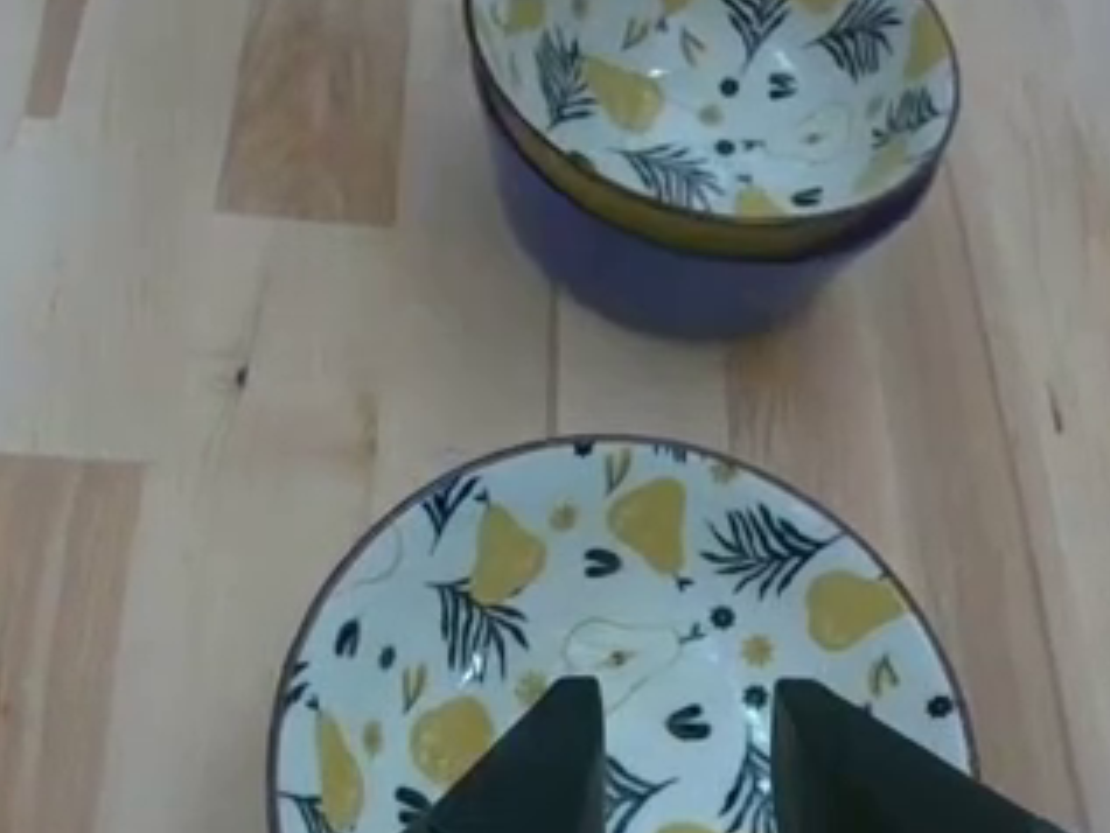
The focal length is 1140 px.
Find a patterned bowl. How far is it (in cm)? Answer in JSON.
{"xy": [719, 64], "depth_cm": 29.6}
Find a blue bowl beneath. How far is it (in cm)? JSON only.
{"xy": [670, 292], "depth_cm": 27.5}
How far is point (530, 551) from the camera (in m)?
0.226
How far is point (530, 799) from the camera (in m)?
0.078
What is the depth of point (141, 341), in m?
0.275
